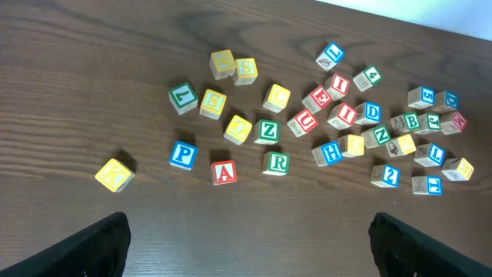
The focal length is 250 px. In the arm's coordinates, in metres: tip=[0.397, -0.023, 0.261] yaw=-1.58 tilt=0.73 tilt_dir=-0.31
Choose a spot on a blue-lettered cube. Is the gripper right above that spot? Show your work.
Blue-lettered cube: pixel (185, 151)
Spot straight below the gripper: (196, 206)
Error right in the picture ~ -0.020 m
Error up in the picture ~ 0.071 m
Picture right, in the arm's axes = (cos(yaw), sin(yaw)) = (cos(-1.58), sin(-1.58)) = (-0.009, -1.000)
Picture up, in the arm's axes = (-sin(yaw), cos(yaw)) = (1.000, -0.009)
Move = error right * picture right + error up * picture up = -0.020 * (-0.009, -1.000) + 0.071 * (1.000, -0.009) = (0.071, 0.019) m
Target = tip + move = (0.397, -0.023) + (0.071, 0.019) = (0.468, -0.004) m
Distance to move = sqrt(0.071**2 + 0.019**2) = 0.073 m
Lined up (within 0.02 m)? 0.073 >= 0.02, so no
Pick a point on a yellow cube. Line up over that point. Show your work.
Yellow cube: pixel (214, 98)
Spot straight below the gripper: (196, 206)
Error right in the picture ~ 0.014 m
Error up in the picture ~ 0.146 m
Picture right, in the arm's axes = (cos(yaw), sin(yaw)) = (cos(-1.58), sin(-1.58)) = (-0.009, -1.000)
Picture up, in the arm's axes = (-sin(yaw), cos(yaw)) = (1.000, -0.009)
Move = error right * picture right + error up * picture up = 0.014 * (-0.009, -1.000) + 0.146 * (1.000, -0.009) = (0.146, -0.015) m
Target = tip + move = (0.397, -0.023) + (0.146, -0.015) = (0.543, -0.038) m
Distance to move = sqrt(0.146**2 + (-0.015)**2) = 0.147 m
Already lined up (within 0.02 m)? 0.147 >= 0.02, so no
